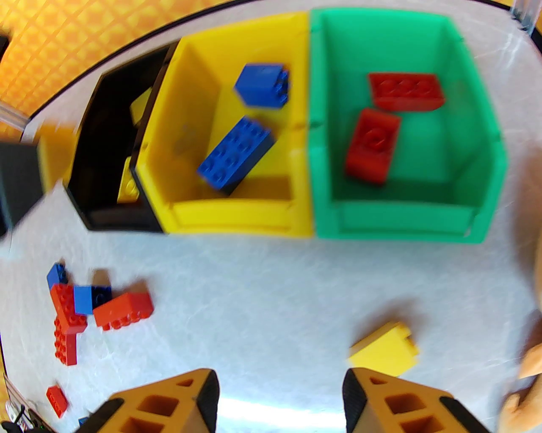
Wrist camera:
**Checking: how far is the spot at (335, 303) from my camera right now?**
Approximately 20.6 cm.

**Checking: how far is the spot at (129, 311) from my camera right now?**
Approximately 22.3 cm.

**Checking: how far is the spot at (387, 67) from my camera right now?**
Approximately 21.4 cm.

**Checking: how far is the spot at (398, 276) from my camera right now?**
Approximately 19.6 cm.

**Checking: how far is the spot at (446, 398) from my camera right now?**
Approximately 6.0 cm.

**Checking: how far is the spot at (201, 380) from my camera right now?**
Approximately 7.5 cm.

